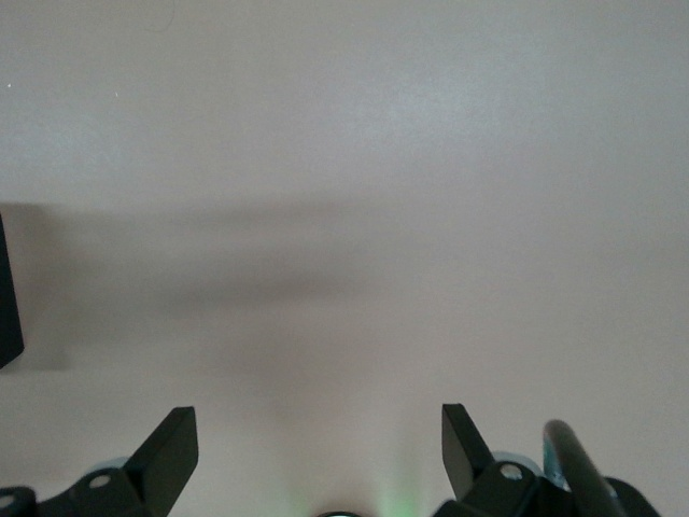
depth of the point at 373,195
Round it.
55 centimetres

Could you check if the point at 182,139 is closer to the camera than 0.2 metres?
no

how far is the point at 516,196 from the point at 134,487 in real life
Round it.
54 centimetres

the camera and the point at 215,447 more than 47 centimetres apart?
yes

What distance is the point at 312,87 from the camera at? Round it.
52 centimetres

